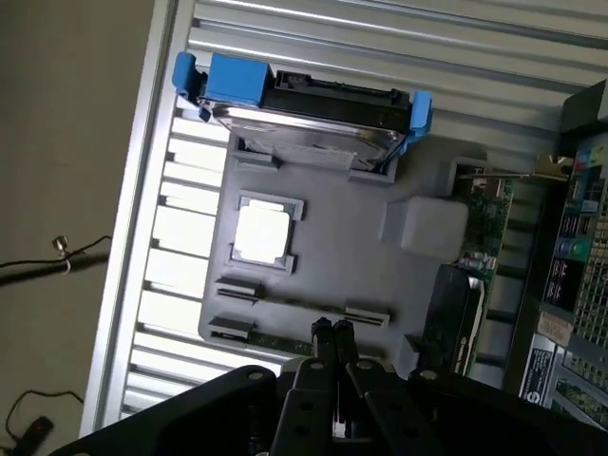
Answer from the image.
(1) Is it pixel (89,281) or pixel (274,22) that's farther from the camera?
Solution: The farther one is pixel (89,281).
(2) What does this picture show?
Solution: A black robot gripper is over a grey tray holding computer parts, including a drive with blue clips and a square chip, on a ridged metal surface.
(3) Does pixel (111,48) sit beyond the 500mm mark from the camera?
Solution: Yep
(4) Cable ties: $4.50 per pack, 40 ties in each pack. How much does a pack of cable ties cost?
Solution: $4.50 per pack
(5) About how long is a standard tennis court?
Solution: A standard tennis court is about 24 metres long.
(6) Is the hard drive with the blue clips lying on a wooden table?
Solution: No
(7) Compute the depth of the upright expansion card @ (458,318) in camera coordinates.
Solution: Close to 246mm.
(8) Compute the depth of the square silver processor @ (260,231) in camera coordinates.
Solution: It's roughly 309mm from the lens.
